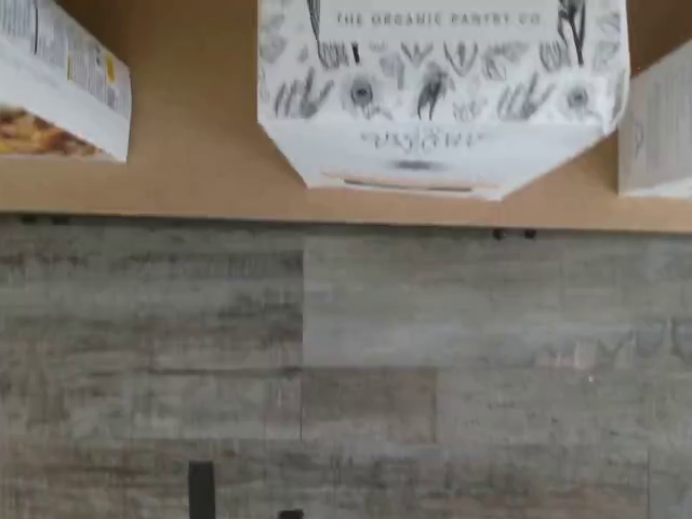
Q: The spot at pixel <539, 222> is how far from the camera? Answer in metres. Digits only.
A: 0.399
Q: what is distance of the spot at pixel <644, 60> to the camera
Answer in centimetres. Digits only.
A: 39.7
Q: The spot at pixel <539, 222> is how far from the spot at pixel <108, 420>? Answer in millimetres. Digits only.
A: 331
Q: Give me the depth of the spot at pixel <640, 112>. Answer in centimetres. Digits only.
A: 36.2
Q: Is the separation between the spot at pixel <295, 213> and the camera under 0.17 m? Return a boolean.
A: False
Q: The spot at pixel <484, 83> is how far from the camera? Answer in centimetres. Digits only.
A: 21.4
